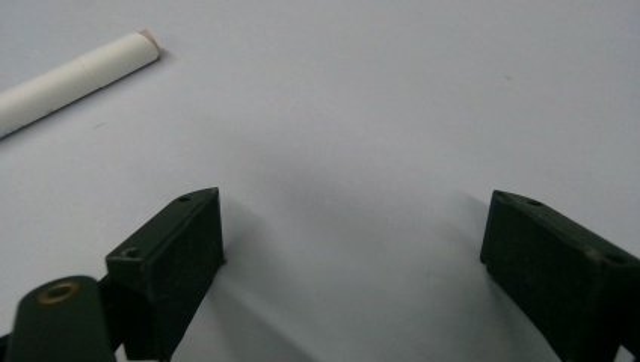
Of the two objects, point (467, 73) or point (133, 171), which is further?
point (467, 73)

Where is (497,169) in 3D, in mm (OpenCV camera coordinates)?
(63, -4, 116)

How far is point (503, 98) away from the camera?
13.3 centimetres

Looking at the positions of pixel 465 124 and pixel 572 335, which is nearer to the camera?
pixel 572 335

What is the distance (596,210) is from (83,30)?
0.725 feet

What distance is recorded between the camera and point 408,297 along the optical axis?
0.312 ft

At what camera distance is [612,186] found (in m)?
0.114

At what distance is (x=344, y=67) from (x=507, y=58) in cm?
7.3

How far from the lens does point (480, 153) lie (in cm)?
12.0

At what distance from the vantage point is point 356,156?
11.9 cm

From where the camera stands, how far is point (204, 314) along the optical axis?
0.302 feet

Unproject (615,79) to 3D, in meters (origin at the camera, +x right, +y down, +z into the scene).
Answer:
(0.126, -0.043, 0.139)

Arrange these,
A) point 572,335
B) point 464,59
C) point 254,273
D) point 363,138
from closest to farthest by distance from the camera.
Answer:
point 572,335 < point 254,273 < point 363,138 < point 464,59

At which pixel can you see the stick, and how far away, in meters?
(71, 76), 0.130 meters

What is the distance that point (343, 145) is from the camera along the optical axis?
0.121m

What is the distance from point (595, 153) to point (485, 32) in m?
0.072

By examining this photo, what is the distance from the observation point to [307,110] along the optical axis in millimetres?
128

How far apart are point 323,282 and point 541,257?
55 millimetres
